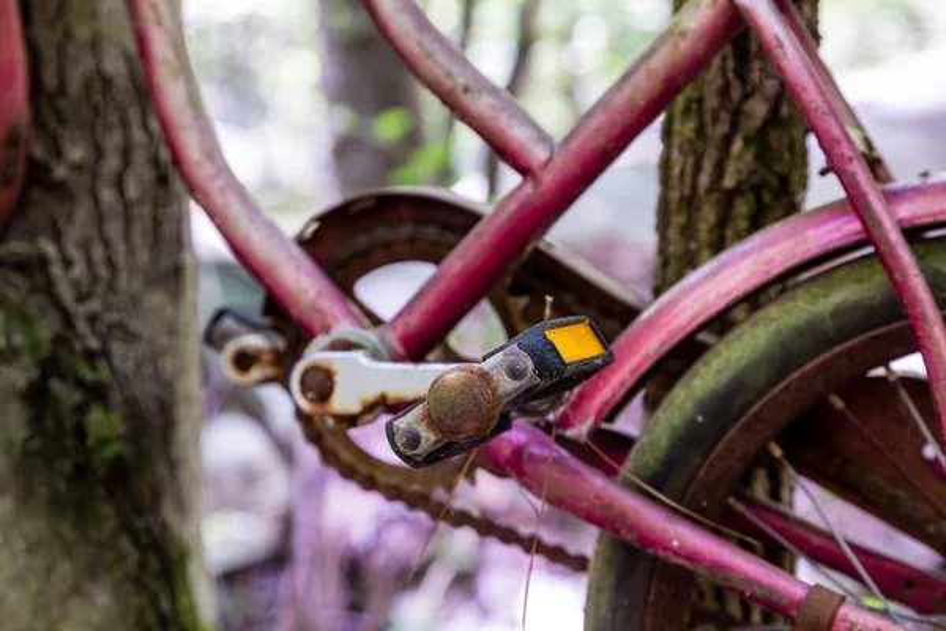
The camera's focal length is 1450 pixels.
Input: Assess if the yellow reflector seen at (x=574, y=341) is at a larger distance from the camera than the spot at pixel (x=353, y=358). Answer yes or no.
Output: No.
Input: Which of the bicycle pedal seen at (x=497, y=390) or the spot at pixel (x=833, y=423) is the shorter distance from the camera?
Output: The nearer one is the bicycle pedal seen at (x=497, y=390).
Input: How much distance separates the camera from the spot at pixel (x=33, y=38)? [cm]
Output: 83.4 centimetres.
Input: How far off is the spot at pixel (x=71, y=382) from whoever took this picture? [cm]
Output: The depth is 86.0 centimetres.
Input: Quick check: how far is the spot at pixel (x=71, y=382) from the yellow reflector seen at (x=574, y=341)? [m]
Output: Approximately 0.394 metres.
